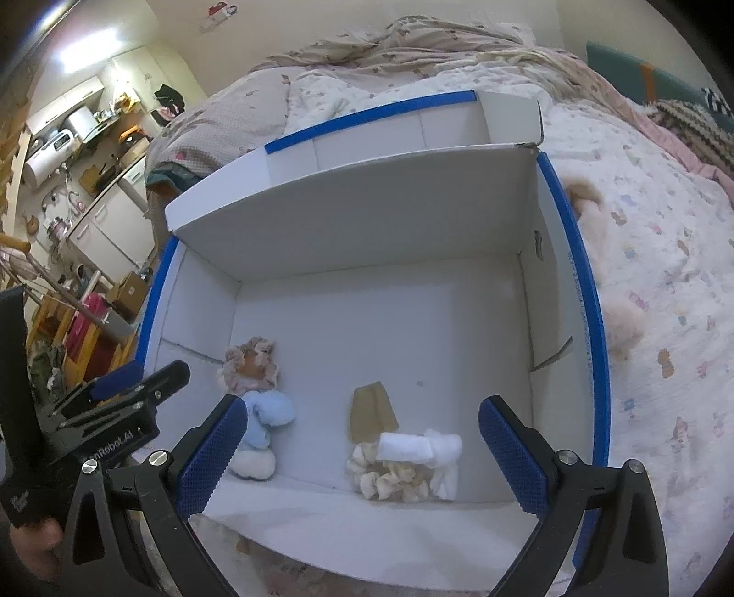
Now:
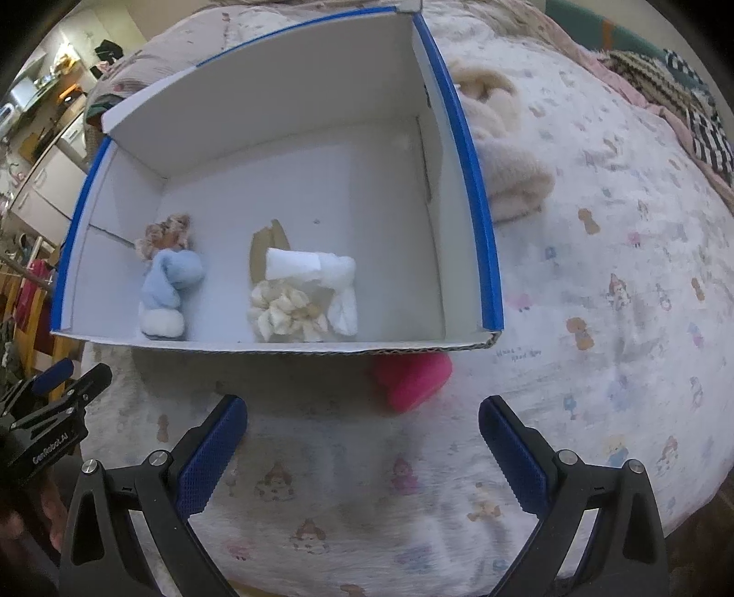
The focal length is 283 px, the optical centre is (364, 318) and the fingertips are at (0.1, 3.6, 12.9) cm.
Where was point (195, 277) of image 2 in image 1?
[287, 420]
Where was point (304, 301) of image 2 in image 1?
[411, 477]
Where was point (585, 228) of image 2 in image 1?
[662, 372]
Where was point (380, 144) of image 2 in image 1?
[481, 287]
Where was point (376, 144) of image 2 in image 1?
[478, 289]
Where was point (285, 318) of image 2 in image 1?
[390, 489]
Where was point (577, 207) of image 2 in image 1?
[658, 349]
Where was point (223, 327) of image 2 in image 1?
[318, 472]
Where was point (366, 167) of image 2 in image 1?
[469, 320]
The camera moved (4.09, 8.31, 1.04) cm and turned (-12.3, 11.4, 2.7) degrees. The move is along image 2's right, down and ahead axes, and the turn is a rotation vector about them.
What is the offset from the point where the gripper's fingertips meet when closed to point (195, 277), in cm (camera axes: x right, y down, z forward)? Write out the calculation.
In image 1: (287, 420)
Lens distortion: too large to triangulate
Depth ≈ 22.5 cm
Right of the camera ≈ -15.6 cm
Down from the camera ≈ -3.8 cm
From the fingertips = (right, down, depth) − fingertips = (-15.6, -3.8, 22.5) − (0.1, 3.6, 12.9) = (-15.7, -7.4, 9.6) cm
Is that point where the fingertips would close? no
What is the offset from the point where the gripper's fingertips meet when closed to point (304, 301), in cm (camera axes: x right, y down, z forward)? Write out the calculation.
In image 1: (411, 477)
Lens distortion: too large to triangulate
Depth ≈ 19.0 cm
Right of the camera = (x − centre x) × depth / focal length = (304 − 364) × 19.0 / 283 = -4.0 cm
Down from the camera = (y − centre y) × depth / focal length = (301 − 318) × 19.0 / 283 = -1.1 cm
From the fingertips = (right, down, depth) − fingertips = (-4.0, -1.1, 19.0) − (0.1, 3.6, 12.9) = (-4.1, -4.7, 6.1) cm
Is that point where the fingertips would close? no
